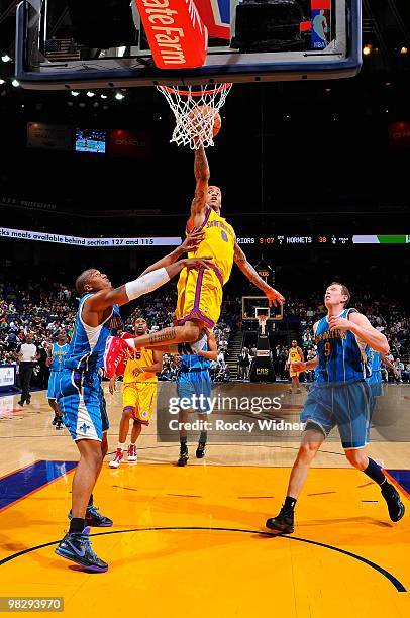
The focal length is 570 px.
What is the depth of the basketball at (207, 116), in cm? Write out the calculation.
Edges: (189, 119), (221, 119)
Real size: about 28.7 cm
Size in the image = 221 - 189 = 32 px
Distance = focal length * real size / size in the image = 570 * 28.7 / 32 = 511.2 cm
